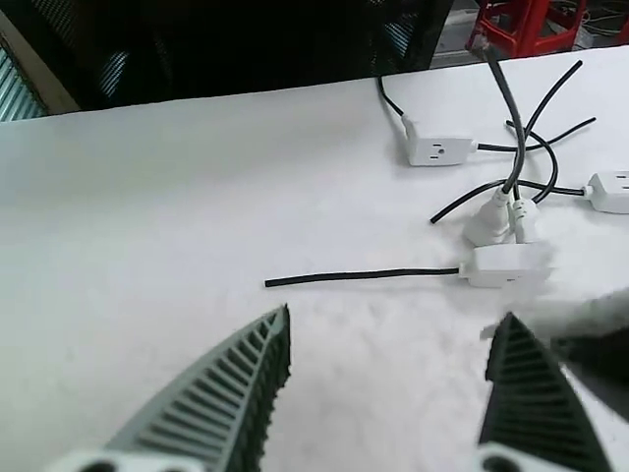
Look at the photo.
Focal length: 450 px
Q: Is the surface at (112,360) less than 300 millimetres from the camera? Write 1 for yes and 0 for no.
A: 1
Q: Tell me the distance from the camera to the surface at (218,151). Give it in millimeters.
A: 343
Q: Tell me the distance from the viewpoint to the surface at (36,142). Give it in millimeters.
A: 354
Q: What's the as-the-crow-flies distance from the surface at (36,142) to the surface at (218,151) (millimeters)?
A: 146
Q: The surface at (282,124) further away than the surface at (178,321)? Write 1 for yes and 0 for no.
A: 1
